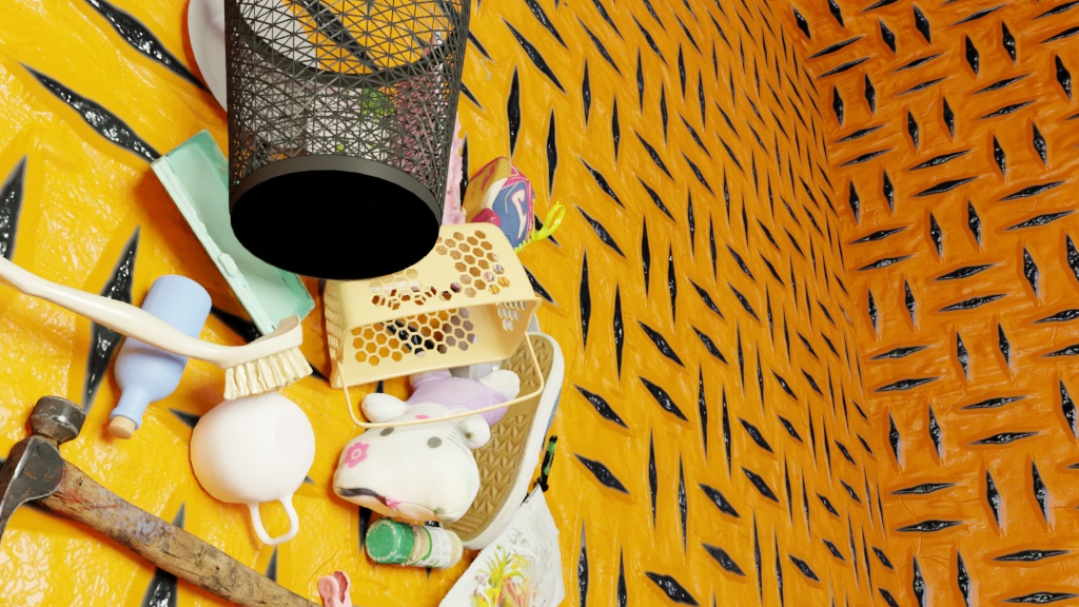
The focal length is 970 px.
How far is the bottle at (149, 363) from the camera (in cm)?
71.4
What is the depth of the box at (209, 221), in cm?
80.6
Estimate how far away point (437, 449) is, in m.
0.87
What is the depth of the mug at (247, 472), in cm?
75.6
